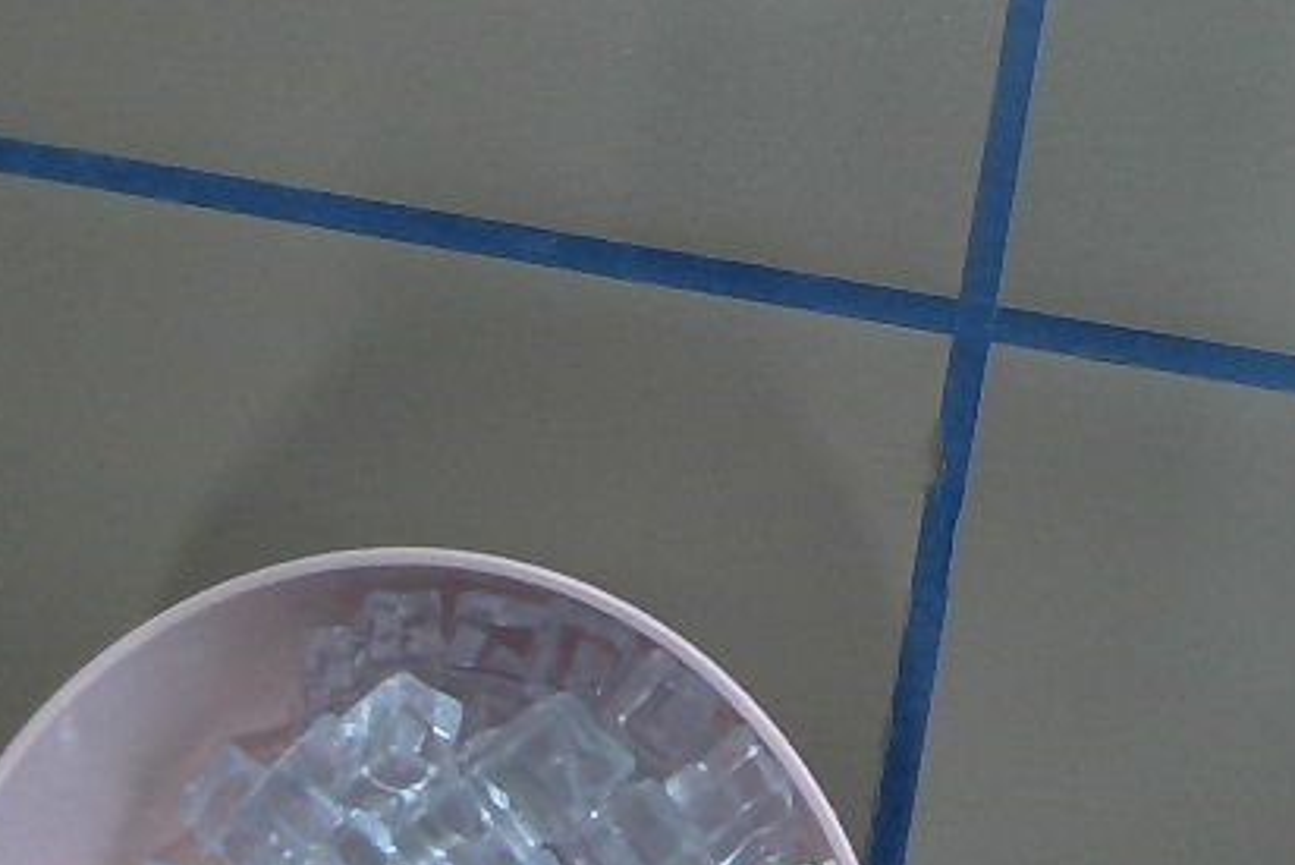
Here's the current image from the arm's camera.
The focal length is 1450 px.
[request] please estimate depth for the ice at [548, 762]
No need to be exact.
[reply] 33cm
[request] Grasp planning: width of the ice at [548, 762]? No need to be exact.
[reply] 3cm
